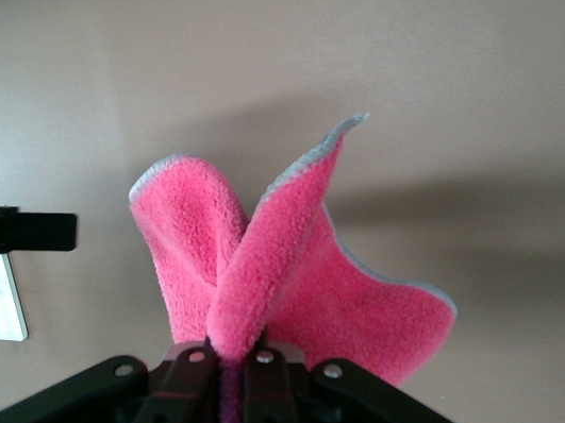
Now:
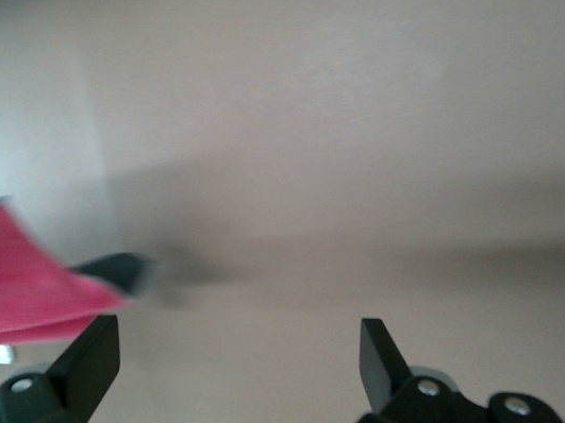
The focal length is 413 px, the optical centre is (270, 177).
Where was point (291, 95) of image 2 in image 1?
[326, 57]
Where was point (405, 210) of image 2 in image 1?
[448, 180]
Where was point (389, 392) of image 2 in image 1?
on the gripper
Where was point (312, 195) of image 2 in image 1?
[346, 164]
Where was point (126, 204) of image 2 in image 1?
hidden
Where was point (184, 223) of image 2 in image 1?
hidden
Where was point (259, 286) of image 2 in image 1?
hidden
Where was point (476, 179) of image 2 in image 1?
[529, 145]
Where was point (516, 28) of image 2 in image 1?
out of view
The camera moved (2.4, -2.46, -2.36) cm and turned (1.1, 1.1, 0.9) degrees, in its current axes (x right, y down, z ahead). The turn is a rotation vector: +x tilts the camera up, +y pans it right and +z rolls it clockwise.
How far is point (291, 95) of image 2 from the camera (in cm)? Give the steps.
Same point in image 1: (326, 57)
Lens distortion: small
With the camera's turn undone = (326, 57) rotated by (-1.1, -1.1, -0.9) degrees = (316, 65)
Shift in y = 65 - 95 = -30 px
Pixels from centre = 65 - 177 = -112 px
Depth = (focal length × move down - pixels from centre × move ahead) / shift = (413 × (-2.46) - (-112) × (-2.36)) / (-30) = (-1015.98 - 264.32) / (-30) = -1280.3 / (-30) = 42.7 cm
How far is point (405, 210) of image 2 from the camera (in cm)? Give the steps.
Same point in image 1: (448, 180)
Lens distortion: small
With the camera's turn undone = (448, 180) rotated by (-1.1, -1.1, -0.9) degrees = (439, 185)
Shift in x = 439 - 405 = 34 px
Pixels from centre = 439 - 270 = 169 px
Depth = (focal length × move right - pixels from centre × move ahead) / shift = (413 × 2.4 - 169 × (-2.36)) / 34 = (991.2 - (-398.84)) / 34 = 1390.04 / 34 = 40.9 cm
